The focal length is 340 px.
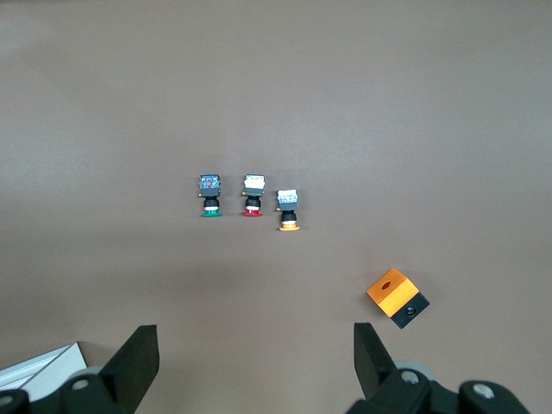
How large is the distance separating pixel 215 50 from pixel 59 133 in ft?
1.10

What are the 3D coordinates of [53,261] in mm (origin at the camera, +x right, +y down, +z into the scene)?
(-441, 105, 651)

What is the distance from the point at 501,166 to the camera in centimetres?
65.5

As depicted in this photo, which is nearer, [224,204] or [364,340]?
[364,340]

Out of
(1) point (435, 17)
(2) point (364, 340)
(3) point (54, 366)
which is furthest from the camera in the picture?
(1) point (435, 17)

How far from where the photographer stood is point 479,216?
66.3cm

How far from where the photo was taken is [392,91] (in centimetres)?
63.8

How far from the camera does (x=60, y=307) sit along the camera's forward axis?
65.9 cm

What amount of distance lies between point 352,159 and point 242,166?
21.3 cm

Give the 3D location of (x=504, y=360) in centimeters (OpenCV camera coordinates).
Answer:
(47.6, 32.0, 69.2)

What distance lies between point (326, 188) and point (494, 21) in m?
0.45

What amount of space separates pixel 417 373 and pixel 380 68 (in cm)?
63.3

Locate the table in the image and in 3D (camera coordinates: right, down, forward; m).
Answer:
(255, 359), at (-0.045, 0.308, 0.678)

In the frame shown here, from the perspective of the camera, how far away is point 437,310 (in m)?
0.68

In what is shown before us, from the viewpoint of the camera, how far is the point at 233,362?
0.68 metres

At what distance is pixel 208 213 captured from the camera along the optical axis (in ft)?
2.05

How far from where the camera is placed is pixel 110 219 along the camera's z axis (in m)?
0.65

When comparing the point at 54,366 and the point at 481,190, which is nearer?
the point at 54,366
